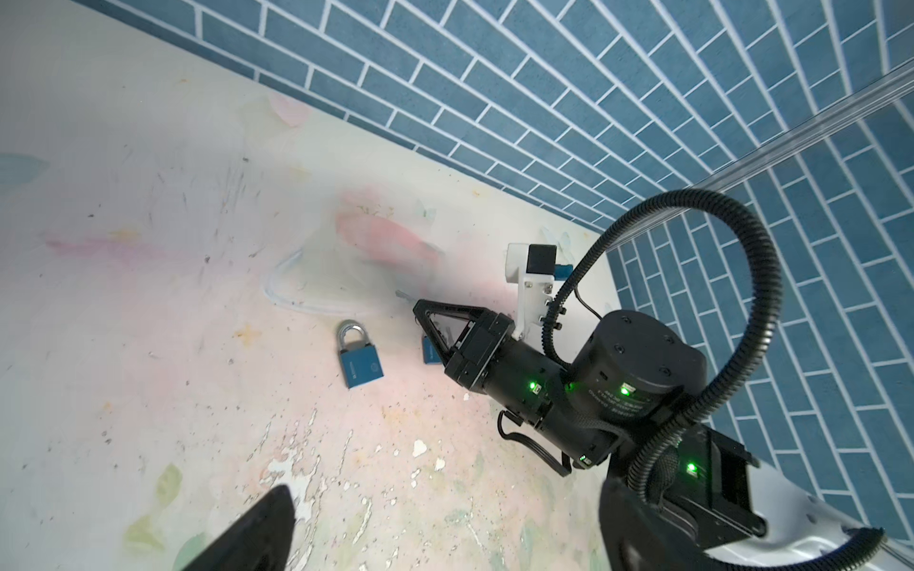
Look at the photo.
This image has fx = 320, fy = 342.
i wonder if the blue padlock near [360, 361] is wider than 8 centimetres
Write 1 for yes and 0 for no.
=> 0
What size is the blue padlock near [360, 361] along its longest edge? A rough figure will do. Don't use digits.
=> Eight centimetres.
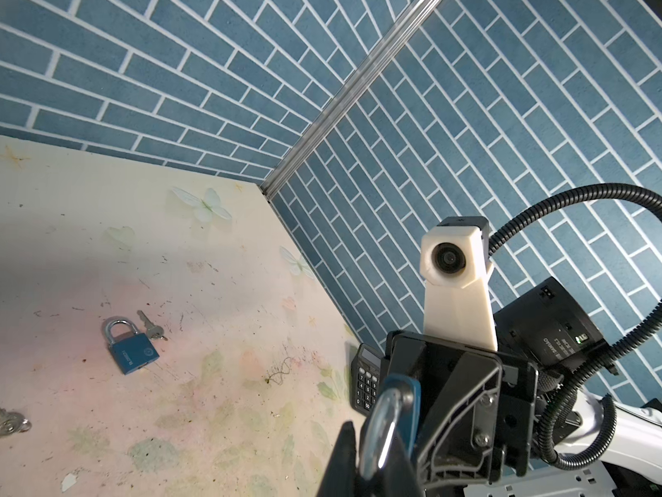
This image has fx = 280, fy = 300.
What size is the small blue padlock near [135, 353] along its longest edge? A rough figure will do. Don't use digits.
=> Seven centimetres.
